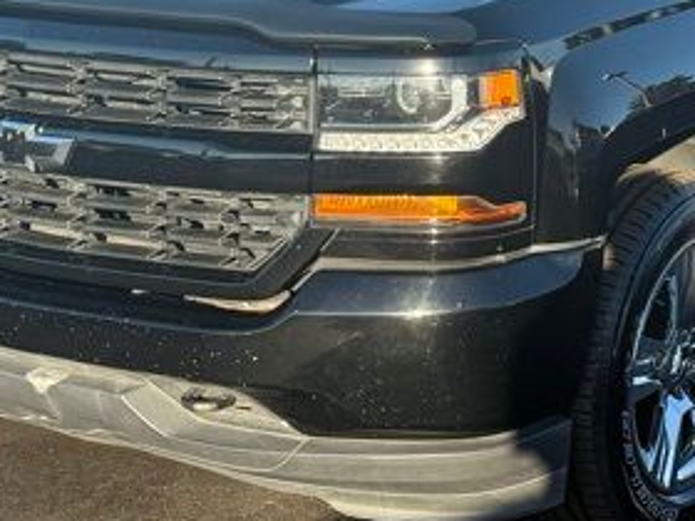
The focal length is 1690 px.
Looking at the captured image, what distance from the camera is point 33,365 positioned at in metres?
3.62

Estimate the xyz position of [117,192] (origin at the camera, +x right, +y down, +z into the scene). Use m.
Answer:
(-0.47, -0.14, 3.50)

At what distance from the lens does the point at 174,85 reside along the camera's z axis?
3398 mm

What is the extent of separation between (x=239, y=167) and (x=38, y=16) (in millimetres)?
592

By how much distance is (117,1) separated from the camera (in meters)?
3.48

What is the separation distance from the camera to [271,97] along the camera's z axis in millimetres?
3313

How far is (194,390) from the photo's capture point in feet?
11.3

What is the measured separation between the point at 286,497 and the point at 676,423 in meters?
0.99

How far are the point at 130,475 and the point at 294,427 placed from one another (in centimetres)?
115

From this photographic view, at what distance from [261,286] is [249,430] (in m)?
0.30

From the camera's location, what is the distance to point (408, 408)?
10.9 feet

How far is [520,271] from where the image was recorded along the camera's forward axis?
3337 millimetres

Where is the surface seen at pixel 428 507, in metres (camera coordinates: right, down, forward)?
(0.16, 0.49, 3.41)

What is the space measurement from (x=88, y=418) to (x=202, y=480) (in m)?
0.88

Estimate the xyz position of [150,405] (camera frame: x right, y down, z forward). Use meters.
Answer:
(-0.40, 0.29, 3.47)

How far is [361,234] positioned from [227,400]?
45 cm

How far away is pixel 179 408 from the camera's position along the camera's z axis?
346cm

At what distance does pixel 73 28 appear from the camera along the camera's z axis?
138 inches
